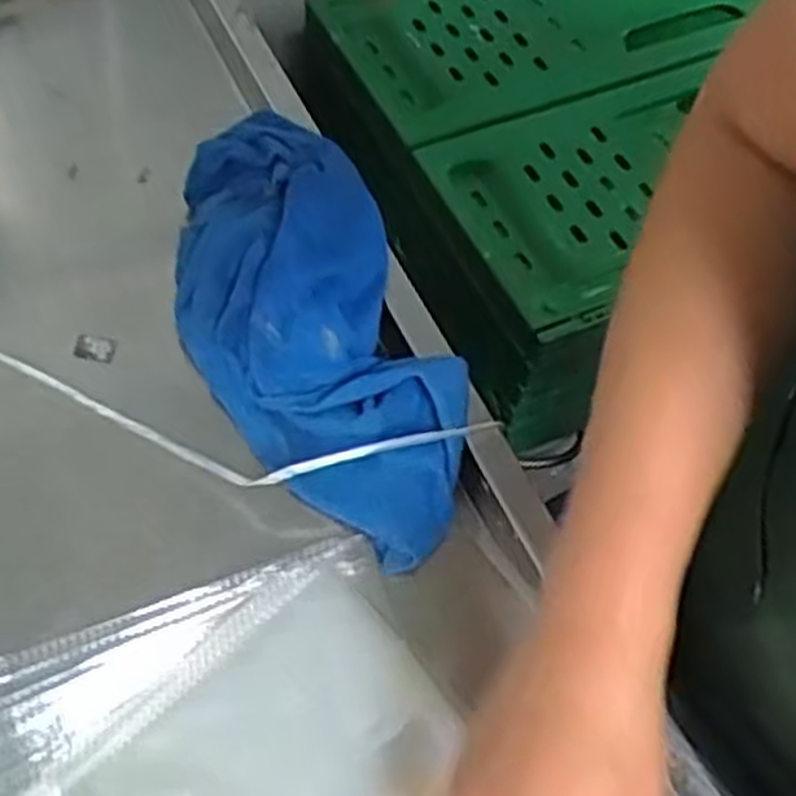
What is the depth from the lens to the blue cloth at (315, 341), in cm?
58.2
